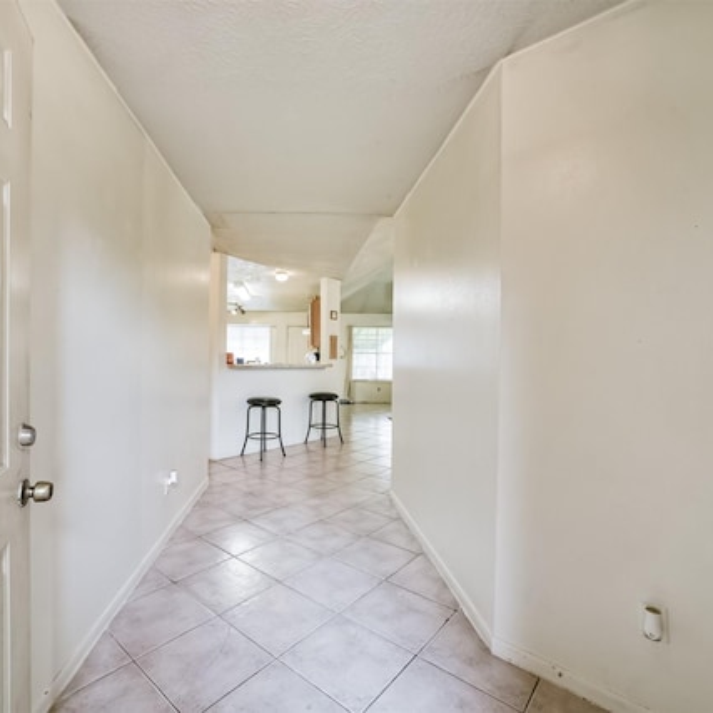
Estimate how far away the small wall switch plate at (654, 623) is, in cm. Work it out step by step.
Edge pixels: (653, 605), (653, 641)
Real span: about 11.6 cm
Span in pixels = 641 - 605 = 36 px
Focal length: about 410 px
Distance from the camera = focal length * real span / span in pixels = 410 * 11.6 / 36 = 132.1 cm
